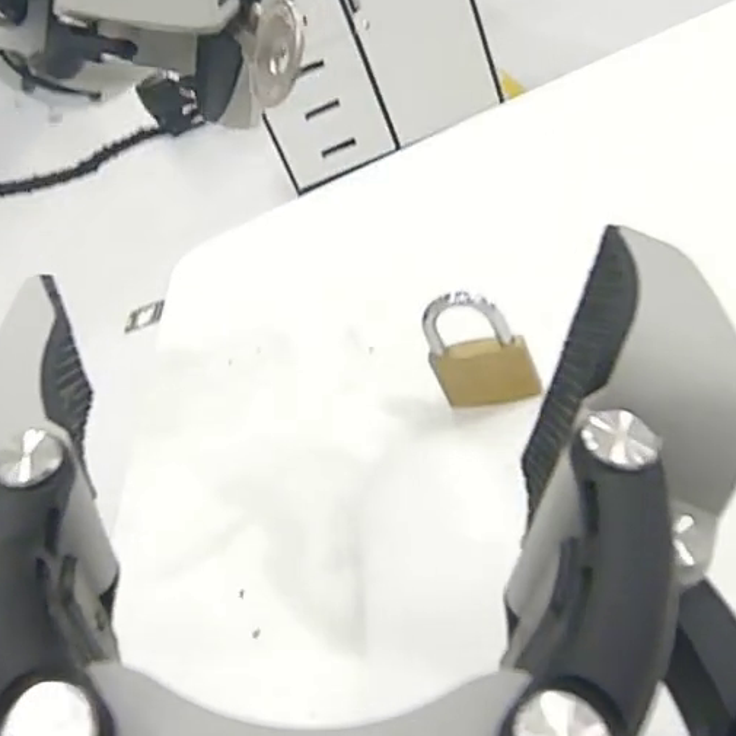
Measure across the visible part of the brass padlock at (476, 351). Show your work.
Actual size ≈ 4.0 cm
Edge pixels: (434, 369), (516, 335)
Size in pixels = sqrt((516 - 434)^2 + (369 - 335)^2) = 89 px
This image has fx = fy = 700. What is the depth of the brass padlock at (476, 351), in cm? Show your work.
Distance from the camera = focal length * actual size / size in pixels = 700 * 4.0 / 89 = 31.5 cm
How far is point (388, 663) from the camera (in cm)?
24.5
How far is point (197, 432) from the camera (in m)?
0.42
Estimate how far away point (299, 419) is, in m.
0.39
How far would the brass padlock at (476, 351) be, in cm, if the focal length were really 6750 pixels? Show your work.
Distance from the camera = focal length * actual size / size in pixels = 6750 * 4.0 / 89 = 303.4 cm
